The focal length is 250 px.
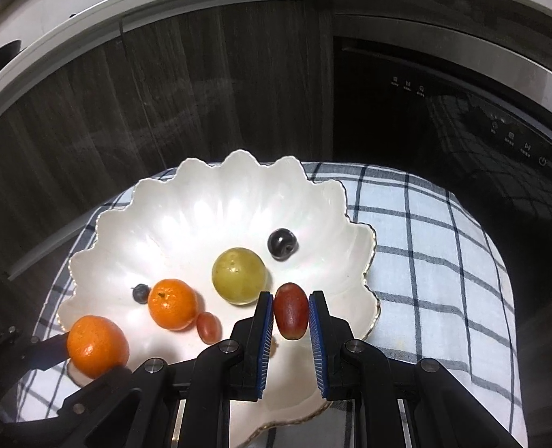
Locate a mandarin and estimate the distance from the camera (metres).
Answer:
[98, 350], 0.104 metres

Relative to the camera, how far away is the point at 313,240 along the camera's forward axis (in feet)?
0.764

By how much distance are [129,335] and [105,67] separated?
42.4 cm

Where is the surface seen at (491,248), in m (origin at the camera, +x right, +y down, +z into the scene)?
(0.256, 0.028, 0.215)

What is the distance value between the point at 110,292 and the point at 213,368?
0.218 m

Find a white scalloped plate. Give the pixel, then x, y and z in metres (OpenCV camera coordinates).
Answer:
(190,210), at (-0.101, -0.016, 0.282)

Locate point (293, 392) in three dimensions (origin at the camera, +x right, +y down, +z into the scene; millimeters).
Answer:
(10, 112, 139)

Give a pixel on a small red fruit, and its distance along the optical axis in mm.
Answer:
(208, 327), 187 mm

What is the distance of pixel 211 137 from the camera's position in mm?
497

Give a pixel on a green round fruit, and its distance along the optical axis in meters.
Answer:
(238, 274), 0.192 meters

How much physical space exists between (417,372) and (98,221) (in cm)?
30.2

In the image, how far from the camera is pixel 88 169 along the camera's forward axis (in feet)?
1.288

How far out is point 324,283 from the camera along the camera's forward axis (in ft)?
0.677

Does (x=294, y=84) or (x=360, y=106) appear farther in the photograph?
(x=294, y=84)

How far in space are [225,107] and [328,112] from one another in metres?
0.250

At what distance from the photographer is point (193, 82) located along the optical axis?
0.401 meters

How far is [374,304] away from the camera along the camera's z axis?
0.445ft

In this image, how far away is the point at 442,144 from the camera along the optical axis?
1.059 ft

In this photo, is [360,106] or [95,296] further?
[360,106]

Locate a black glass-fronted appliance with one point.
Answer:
(469, 133)

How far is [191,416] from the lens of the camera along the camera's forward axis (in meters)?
0.047

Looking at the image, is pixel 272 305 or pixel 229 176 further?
pixel 229 176

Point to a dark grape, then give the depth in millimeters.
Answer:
(283,243), 233 millimeters
